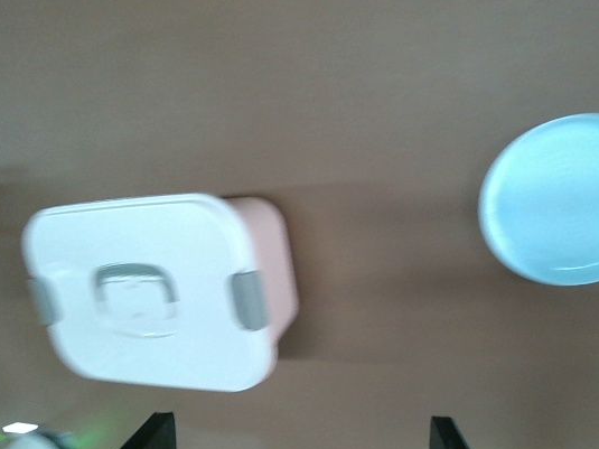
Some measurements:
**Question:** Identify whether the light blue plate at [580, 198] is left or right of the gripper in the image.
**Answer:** My answer: right.

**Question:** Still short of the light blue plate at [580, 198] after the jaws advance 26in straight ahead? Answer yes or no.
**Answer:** No.

